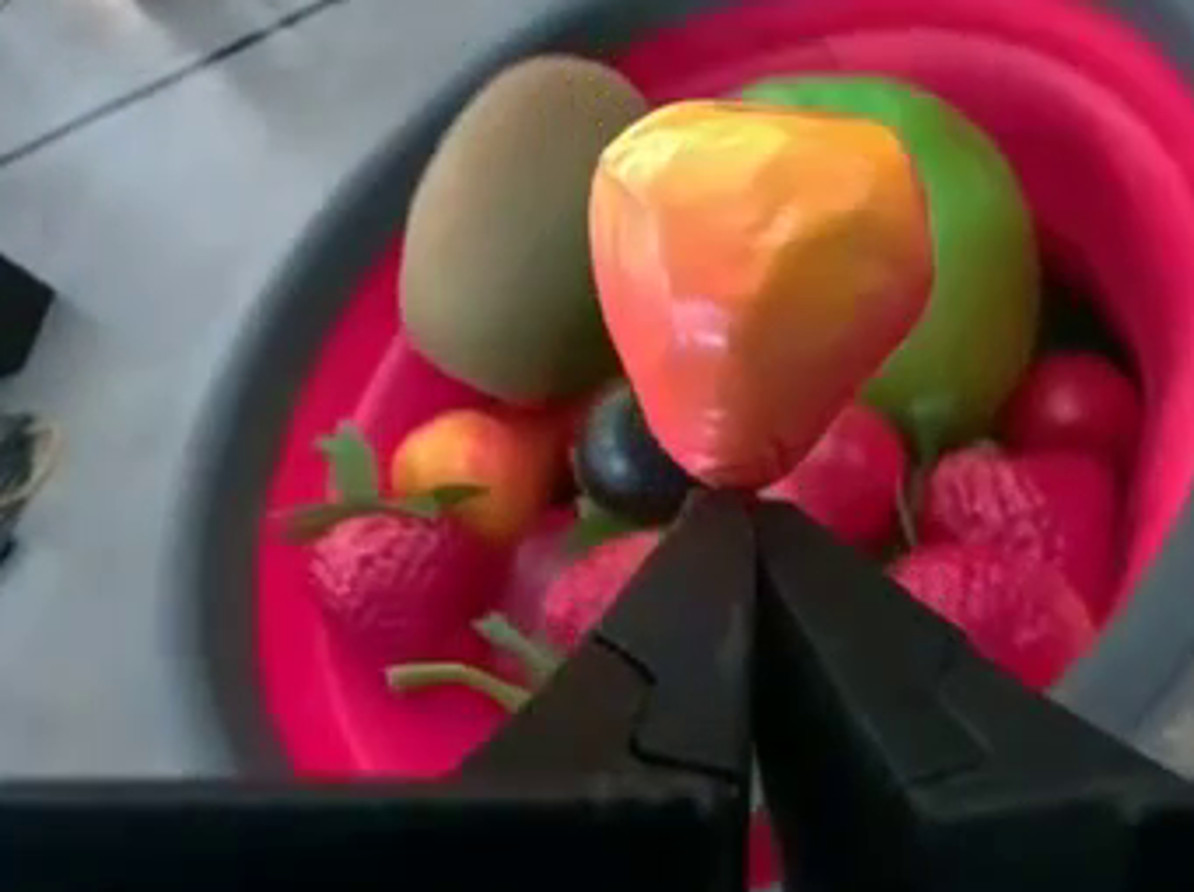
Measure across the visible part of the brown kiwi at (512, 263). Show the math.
True size: about 6.8 cm
Opposite edges: (495, 395), (541, 59)
Size in the image = sqrt((541 - 495)^2 + (395 - 59)^2) = 339 px
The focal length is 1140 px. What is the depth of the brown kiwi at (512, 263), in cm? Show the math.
Depth = focal length * true size / size in the image = 1140 * 6.8 / 339 = 22.9 cm
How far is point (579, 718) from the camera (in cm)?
6.5
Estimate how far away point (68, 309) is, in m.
2.840
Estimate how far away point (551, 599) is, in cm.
16.1
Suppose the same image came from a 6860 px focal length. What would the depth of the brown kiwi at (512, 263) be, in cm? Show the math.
Depth = focal length * true size / size in the image = 6860 * 6.8 / 339 = 137.6 cm
